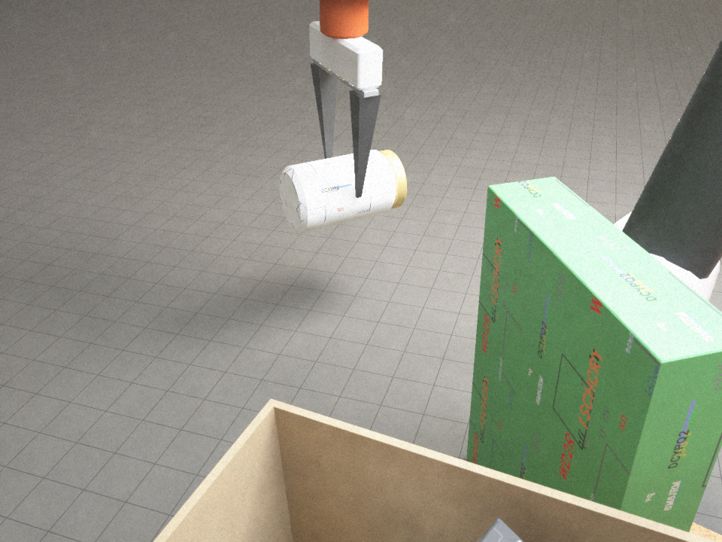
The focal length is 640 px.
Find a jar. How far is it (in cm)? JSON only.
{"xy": [335, 190], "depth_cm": 71.2}
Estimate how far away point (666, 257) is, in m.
0.54
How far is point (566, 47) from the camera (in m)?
2.02
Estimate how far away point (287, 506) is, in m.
0.44
